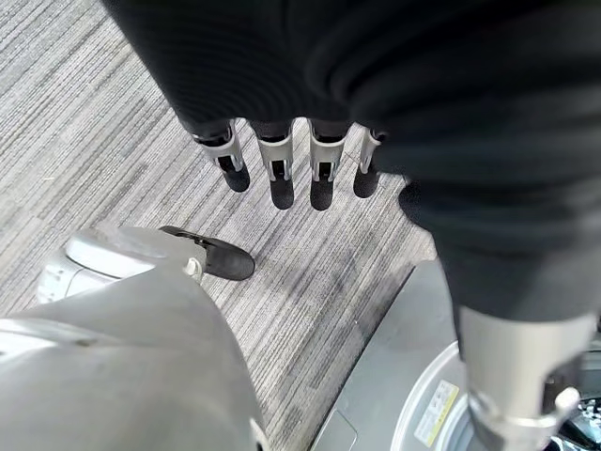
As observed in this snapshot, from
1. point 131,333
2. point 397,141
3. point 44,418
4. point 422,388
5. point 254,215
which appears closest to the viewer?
point 397,141

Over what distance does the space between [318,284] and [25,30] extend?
2.021 ft

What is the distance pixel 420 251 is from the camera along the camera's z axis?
61.6cm

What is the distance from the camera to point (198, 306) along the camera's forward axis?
21.3 cm

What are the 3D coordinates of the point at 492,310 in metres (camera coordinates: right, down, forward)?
(0.044, 0.016, 0.069)

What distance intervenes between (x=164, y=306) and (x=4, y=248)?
0.419 m

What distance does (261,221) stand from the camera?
520 millimetres

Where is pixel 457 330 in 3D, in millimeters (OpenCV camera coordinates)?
(44, 26, 86)

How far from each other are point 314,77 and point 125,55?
56.4cm

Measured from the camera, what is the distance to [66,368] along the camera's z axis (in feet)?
0.384

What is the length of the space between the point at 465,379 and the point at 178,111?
0.447m

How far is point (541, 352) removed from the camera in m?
0.070

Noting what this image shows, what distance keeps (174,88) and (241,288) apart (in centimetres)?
45.2

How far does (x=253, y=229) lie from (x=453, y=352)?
363mm

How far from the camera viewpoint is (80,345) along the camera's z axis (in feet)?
0.444

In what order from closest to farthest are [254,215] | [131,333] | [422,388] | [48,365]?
[48,365] → [131,333] → [422,388] → [254,215]

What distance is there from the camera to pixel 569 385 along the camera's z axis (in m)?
0.087

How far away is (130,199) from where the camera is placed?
46.7 centimetres

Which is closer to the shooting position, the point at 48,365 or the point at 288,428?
the point at 48,365

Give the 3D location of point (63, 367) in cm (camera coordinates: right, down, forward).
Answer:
(-9.8, 5.1, 11.8)

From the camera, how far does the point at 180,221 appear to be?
1.583 ft

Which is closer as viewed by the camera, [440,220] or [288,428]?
[440,220]

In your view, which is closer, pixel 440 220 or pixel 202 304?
pixel 440 220
